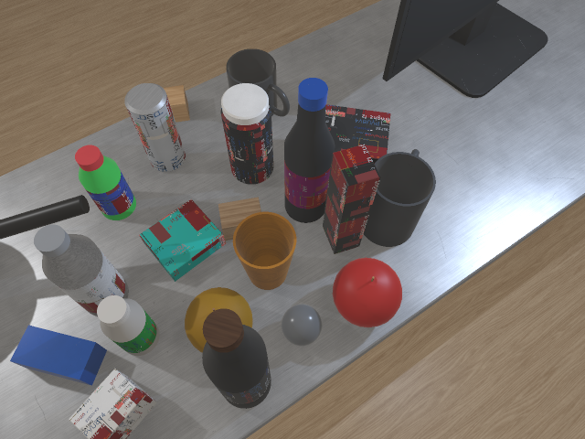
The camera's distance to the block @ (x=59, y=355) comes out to 539 mm.
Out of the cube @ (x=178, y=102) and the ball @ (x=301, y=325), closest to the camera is the ball.
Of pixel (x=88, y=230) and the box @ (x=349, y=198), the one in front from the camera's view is the box @ (x=349, y=198).
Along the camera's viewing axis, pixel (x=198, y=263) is 634 mm out.
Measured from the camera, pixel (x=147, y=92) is 602 mm away.
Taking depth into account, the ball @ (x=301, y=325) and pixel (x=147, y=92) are 346 mm apart.
